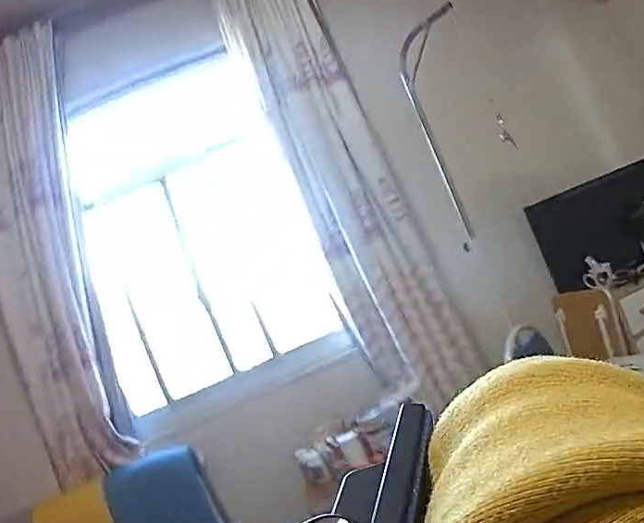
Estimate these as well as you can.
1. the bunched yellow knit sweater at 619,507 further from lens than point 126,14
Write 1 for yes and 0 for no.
0
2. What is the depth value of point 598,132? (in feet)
roughly 8.3 feet
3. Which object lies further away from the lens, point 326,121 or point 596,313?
point 326,121
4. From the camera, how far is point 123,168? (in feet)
roughly 8.0 feet
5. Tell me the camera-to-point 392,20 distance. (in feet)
roughly 8.4 feet
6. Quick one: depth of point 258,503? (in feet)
roughly 7.3 feet
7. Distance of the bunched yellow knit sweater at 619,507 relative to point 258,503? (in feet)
roughly 7.9 feet
